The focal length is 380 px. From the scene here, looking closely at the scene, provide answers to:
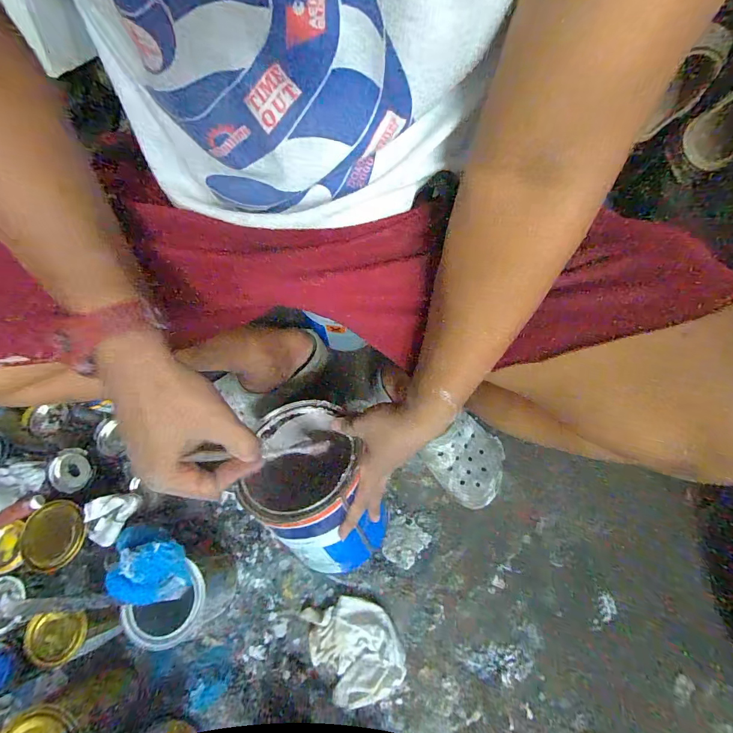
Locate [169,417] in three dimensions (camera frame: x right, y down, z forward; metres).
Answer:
(-0.138, 0.035, 0.265)

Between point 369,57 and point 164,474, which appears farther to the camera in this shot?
point 164,474

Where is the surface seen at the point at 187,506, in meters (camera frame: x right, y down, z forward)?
(-0.292, 0.227, 0.616)

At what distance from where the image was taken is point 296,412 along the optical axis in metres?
0.514

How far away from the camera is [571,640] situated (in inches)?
22.89

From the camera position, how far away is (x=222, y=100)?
0.732 ft

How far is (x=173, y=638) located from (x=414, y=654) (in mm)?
345

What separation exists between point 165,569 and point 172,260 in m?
0.392

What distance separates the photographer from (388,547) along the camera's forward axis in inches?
24.78

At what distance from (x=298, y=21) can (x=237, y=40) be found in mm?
35

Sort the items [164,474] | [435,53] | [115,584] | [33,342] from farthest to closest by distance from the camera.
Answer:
1. [115,584]
2. [33,342]
3. [164,474]
4. [435,53]

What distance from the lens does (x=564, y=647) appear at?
0.580 metres

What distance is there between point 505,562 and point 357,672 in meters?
0.282

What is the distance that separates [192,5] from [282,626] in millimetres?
710

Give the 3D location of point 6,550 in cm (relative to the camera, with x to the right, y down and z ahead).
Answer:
(-54.4, 27.8, 57.1)

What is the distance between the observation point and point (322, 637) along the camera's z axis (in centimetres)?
57.1

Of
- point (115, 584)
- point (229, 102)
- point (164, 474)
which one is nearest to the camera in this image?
point (229, 102)

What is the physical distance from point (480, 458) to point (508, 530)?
0.441 ft

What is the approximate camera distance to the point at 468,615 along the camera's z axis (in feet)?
1.965

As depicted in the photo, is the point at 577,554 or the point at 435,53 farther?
the point at 577,554

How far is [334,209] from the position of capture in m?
0.301

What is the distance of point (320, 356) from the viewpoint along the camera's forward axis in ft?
2.205

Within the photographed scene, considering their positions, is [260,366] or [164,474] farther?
[260,366]
